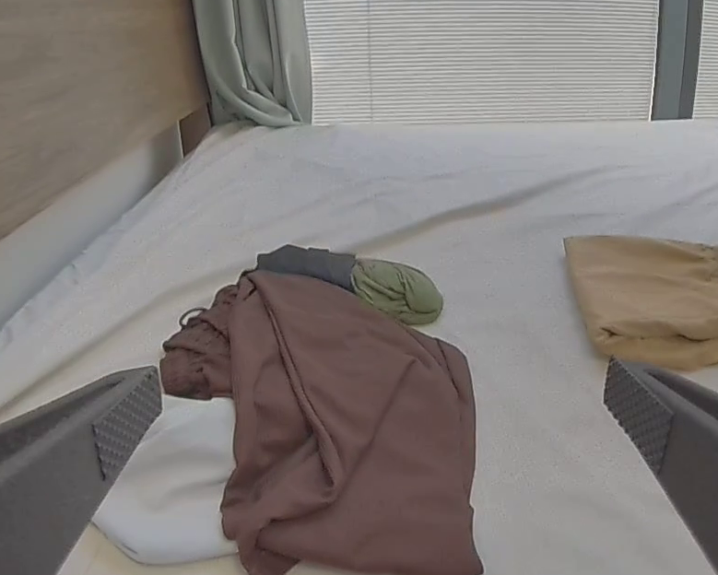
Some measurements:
Which object lies further away from the lens, the spot at pixel x=291, y=461 or the spot at pixel x=464, y=252? Answer: Of the spot at pixel x=291, y=461 and the spot at pixel x=464, y=252, the one sitting further away is the spot at pixel x=464, y=252.
what is distance of the spot at pixel x=630, y=197 to the camera Answer: From the viewpoint of this photo, the spot at pixel x=630, y=197 is 879 millimeters away.
Calculate the distance from the spot at pixel x=291, y=461 to the spot at pixel x=337, y=7. Answer: As the crow flies, the spot at pixel x=291, y=461 to the spot at pixel x=337, y=7 is 1353 millimeters.
Depth estimate for the spot at pixel x=214, y=195, please. Answer: Along the camera's viewing axis, the spot at pixel x=214, y=195 is 938 millimeters out.
How far away does the spot at pixel x=715, y=191 sit from the point where this was shot? Answer: From the lens, the spot at pixel x=715, y=191 is about 870 millimeters away.
quick q: the spot at pixel x=337, y=7 farther from cam than the spot at pixel x=518, y=308? Yes or no? Answer: yes
